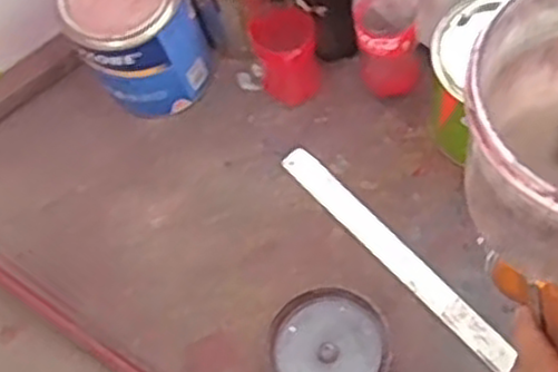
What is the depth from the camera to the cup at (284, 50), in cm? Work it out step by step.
Edge pixels: (274, 5), (301, 104)
Physical size across the view ≈ 9.5 cm
Apparent size = √((301 − 274)² + (104 − 5)²) = 103 px
Focal length ≈ 800 px
Distance from the camera = focal length × physical size ÷ apparent size = 800 × 9.5 ÷ 103 = 73.8 cm
